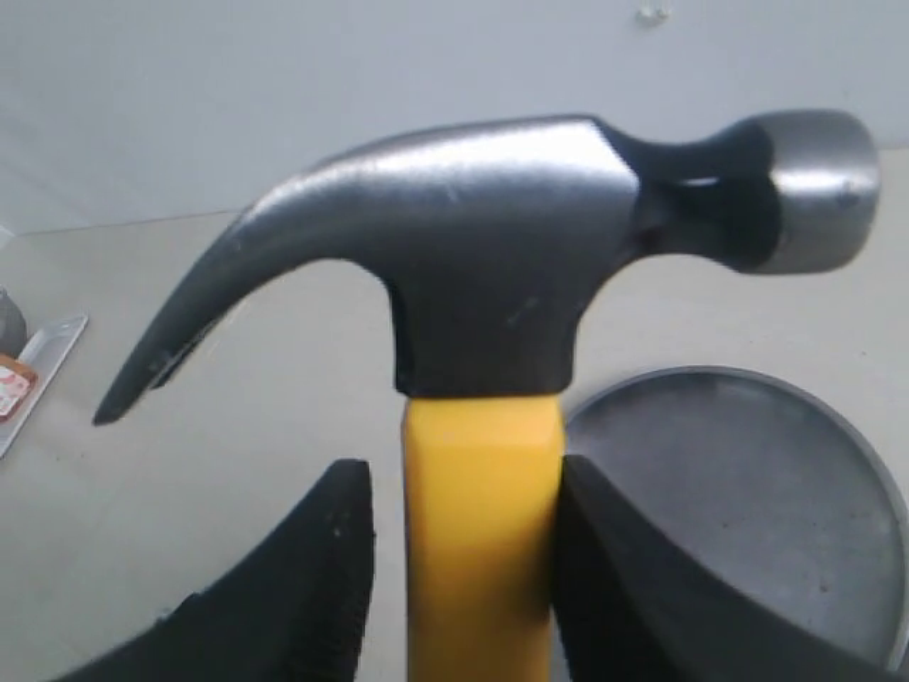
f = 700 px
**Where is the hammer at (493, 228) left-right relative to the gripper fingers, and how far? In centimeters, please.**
Right by 0.3 centimeters.

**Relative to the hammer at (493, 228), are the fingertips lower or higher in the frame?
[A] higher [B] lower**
[B] lower

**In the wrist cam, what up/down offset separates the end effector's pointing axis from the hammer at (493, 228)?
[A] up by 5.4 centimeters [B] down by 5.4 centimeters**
[A] up by 5.4 centimeters

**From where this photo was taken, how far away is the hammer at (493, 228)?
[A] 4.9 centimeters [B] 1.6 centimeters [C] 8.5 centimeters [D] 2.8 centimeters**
[C] 8.5 centimeters

